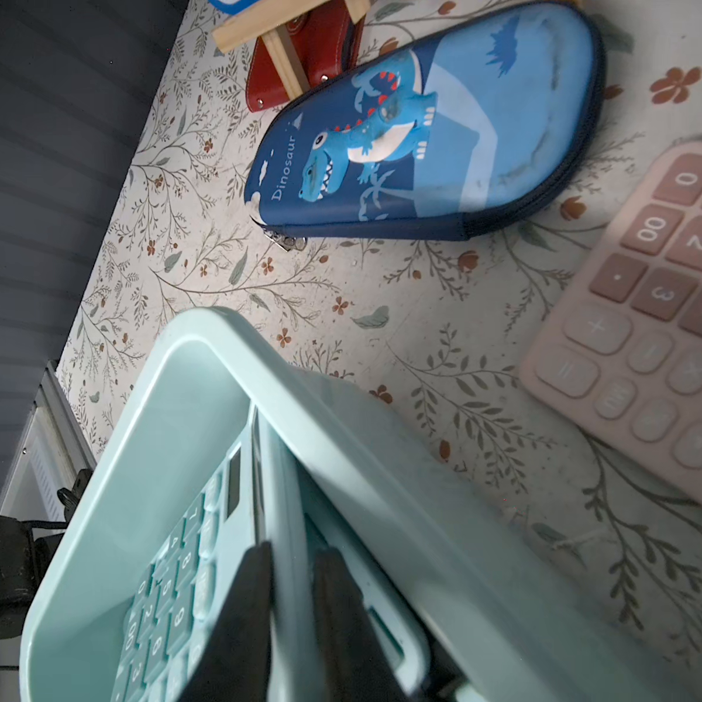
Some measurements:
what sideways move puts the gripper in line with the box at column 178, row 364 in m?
left by 0.048
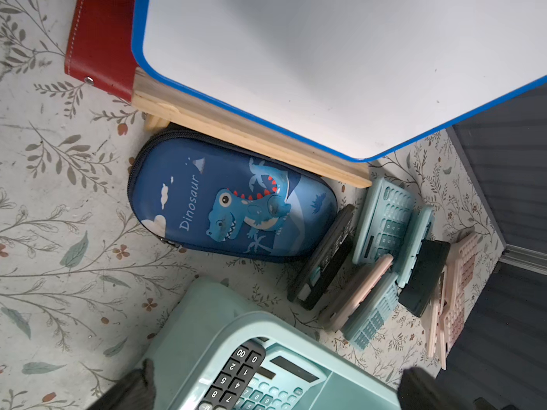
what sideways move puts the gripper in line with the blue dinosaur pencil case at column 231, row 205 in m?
left by 0.041
